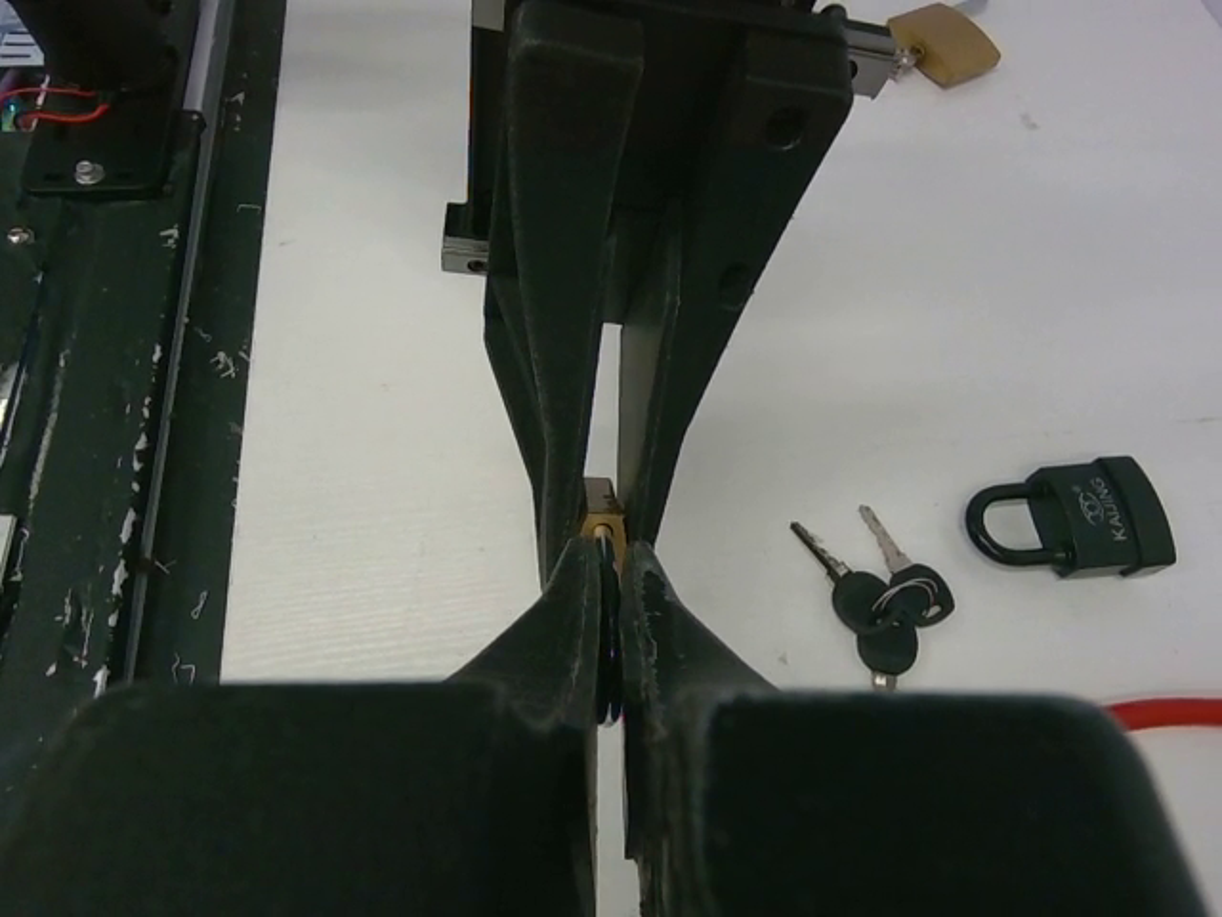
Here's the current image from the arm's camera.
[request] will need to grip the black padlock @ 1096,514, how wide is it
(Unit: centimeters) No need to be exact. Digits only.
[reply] 5
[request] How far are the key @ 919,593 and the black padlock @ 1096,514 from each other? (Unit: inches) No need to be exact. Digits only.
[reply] 4
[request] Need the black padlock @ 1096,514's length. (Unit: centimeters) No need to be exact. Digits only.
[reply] 9
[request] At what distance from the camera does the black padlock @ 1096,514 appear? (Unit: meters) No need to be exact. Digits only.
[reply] 0.34
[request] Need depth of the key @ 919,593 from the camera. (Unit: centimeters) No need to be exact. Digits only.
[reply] 34
